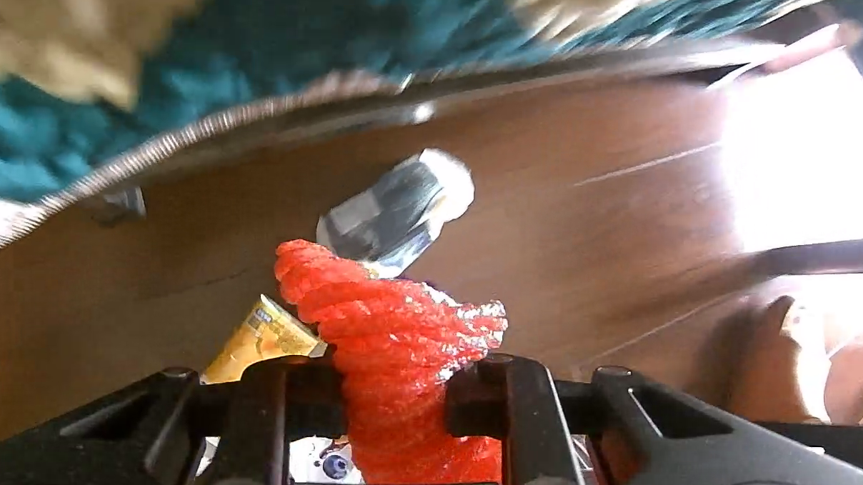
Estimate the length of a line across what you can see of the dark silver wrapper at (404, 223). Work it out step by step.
Physical size ≈ 6.4 cm
Edges: (376, 181), (423, 252)
Size in pixels = √((423 - 376)² + (252 - 181)²) = 85 px
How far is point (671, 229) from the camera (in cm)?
44.2
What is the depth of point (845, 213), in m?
0.501
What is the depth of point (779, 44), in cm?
36.2
